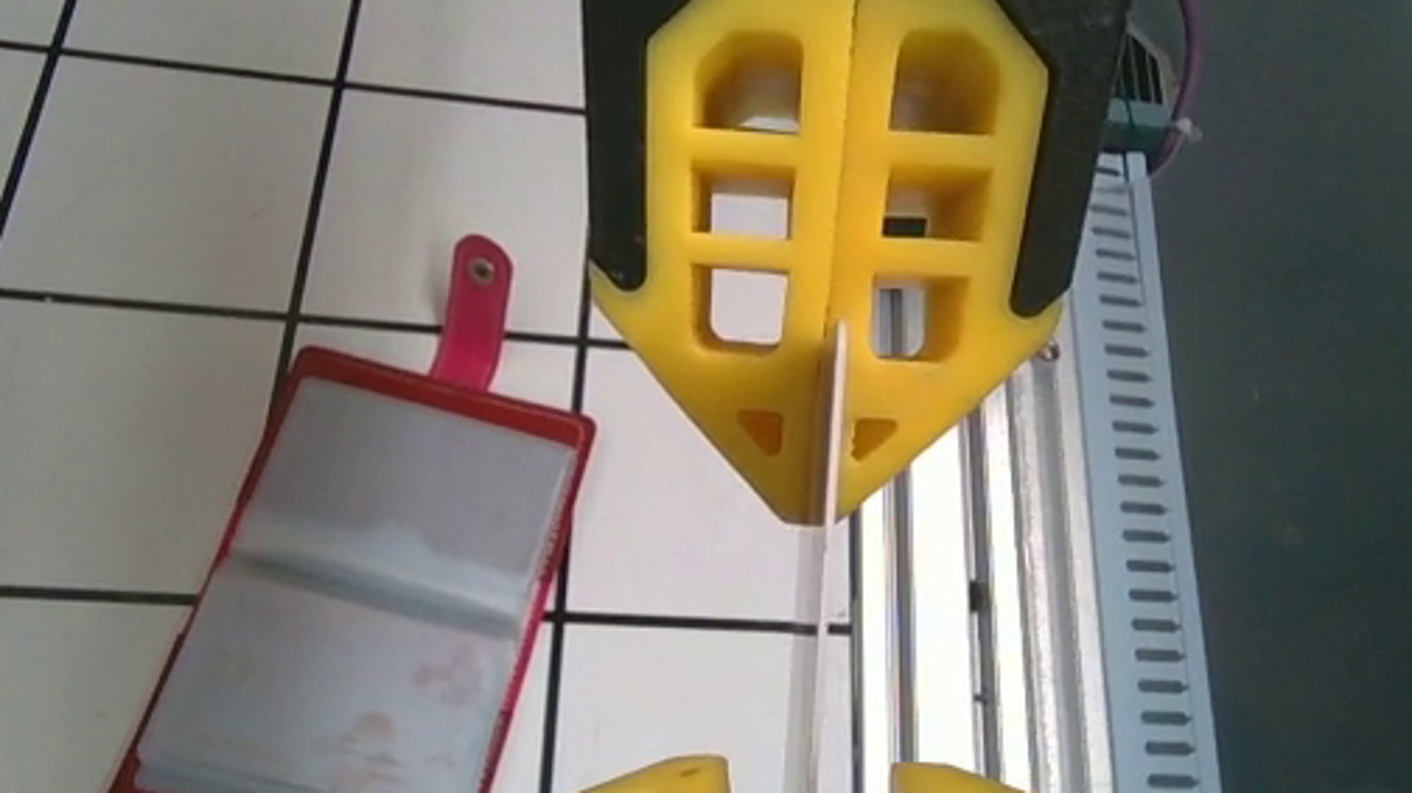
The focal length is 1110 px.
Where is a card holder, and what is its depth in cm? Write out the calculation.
Position in the image: (357, 601)
Edge pixels: (233, 508), (537, 638)
Size in pixels = sqrt((537 - 233)^2 + (638 - 508)^2) = 331 px
Physical size: about 10.5 cm
Depth = focal length * physical size / size in pixels = 1110 * 10.5 / 331 = 35.2 cm
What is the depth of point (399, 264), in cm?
39.8
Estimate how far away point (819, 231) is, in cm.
11.4
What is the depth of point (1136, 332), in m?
0.448
